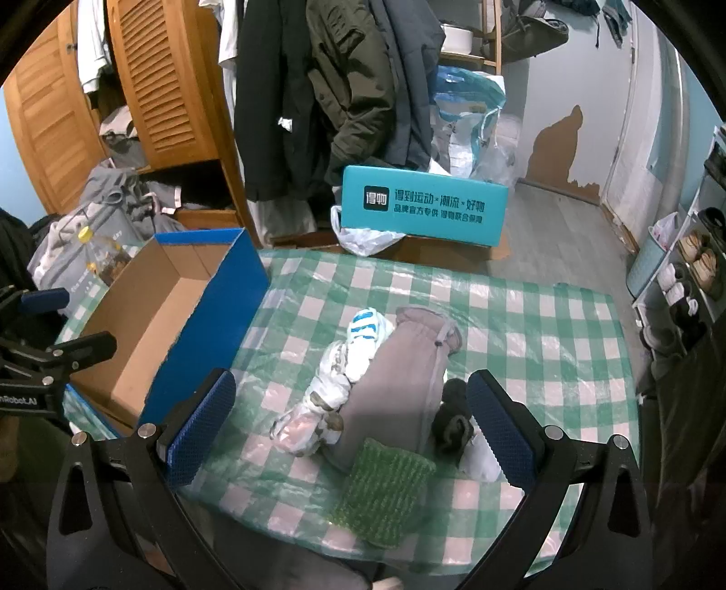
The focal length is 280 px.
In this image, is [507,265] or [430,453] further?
[507,265]

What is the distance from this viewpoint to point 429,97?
0.446 m

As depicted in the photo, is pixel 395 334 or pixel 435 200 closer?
pixel 395 334

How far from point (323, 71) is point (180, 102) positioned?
18.11 inches

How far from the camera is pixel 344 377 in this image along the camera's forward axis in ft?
1.020

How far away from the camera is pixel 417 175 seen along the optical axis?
1.661ft

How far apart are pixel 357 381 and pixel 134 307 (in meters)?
0.396

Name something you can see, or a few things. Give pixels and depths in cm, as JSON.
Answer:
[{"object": "grey rolled cloth", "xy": [399, 381], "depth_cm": 28.9}, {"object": "teal printed box", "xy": [422, 209], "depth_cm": 53.9}]

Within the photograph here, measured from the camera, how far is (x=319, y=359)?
0.355 m

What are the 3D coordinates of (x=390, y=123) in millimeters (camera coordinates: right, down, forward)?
(78, -338, 480)

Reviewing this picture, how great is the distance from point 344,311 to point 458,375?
181 millimetres

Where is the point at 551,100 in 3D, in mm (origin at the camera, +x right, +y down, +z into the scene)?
(1058, -1019, 916)

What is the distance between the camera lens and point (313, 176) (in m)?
0.633

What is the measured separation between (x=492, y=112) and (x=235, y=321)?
1.838 ft

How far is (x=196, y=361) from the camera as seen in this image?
27.3cm

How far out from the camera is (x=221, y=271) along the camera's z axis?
1.015ft

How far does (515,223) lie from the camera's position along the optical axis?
1.104 metres

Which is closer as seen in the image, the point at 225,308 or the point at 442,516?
the point at 442,516
